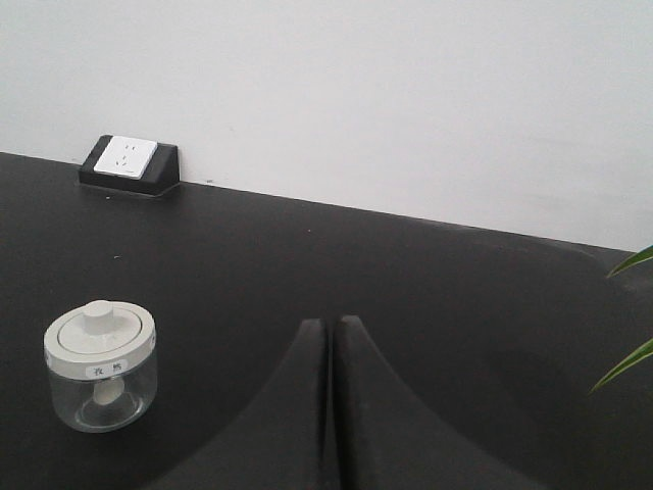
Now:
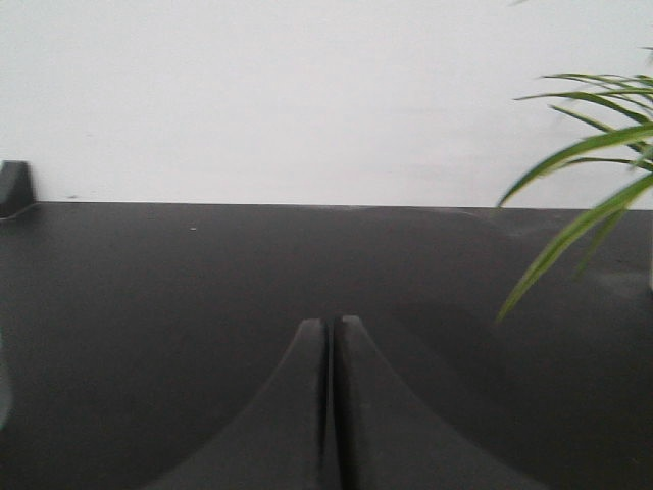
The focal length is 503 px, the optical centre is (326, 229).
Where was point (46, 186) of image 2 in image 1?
[189, 169]
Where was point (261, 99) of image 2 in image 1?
[389, 113]
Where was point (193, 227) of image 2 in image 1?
[309, 228]
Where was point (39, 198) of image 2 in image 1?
[182, 179]
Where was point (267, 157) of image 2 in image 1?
[386, 168]
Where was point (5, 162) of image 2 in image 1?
[159, 145]
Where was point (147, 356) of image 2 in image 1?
[261, 358]
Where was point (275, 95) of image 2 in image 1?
[404, 111]
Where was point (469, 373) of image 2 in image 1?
[552, 439]
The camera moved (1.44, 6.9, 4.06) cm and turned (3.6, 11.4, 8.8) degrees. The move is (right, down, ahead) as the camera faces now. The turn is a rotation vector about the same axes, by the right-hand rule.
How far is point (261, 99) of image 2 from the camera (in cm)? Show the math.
Match in image 1: (389, 113)
Lens distortion: small
With the camera's turn undone = (389, 113) rotated by (-3.6, -11.4, -8.8) degrees = (273, 146)
Shift in y = 146 − 99 = 47 px
Pixels from centre = 146 − 229 = -83 px
Depth = (focal length × move down − pixels from centre × move ahead) / shift = (503 × 6.9 − (-83) × 4.06) / 47 = (3470.7 − (-336.98)) / 47 = 3807.68 / 47 = 81.0 cm
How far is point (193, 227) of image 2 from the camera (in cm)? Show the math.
Match in image 1: (309, 228)
Lens distortion: small
With the camera's turn undone = (309, 228) rotated by (-3.6, -11.4, -8.8) degrees = (210, 271)
Shift in y = 271 − 227 = 44 px
Pixels from centre = 271 − 229 = 42 px
Depth = (focal length × move down − pixels from centre × move ahead) / shift = (503 × 6.9 − 42 × 4.06) / 44 = (3470.7 − 170.52) / 44 = 3300.18 / 44 = 75.0 cm
